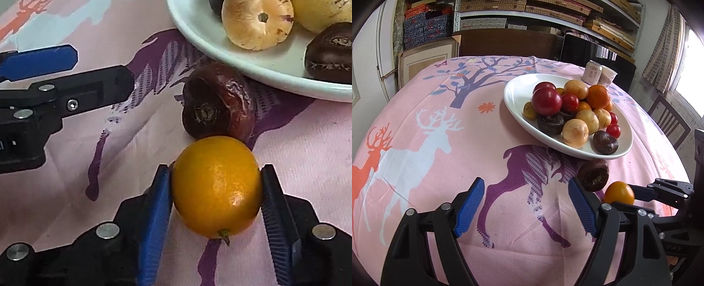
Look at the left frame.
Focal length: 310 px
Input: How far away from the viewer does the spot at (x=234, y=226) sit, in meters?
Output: approximately 0.108 m
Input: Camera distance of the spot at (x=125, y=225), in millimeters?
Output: approximately 88 mm
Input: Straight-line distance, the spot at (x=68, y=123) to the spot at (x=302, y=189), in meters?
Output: approximately 0.158 m
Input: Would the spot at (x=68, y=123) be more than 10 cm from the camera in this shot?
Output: yep
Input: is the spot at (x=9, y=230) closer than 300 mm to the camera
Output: yep
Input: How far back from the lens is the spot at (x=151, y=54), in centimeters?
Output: approximately 22.0 cm
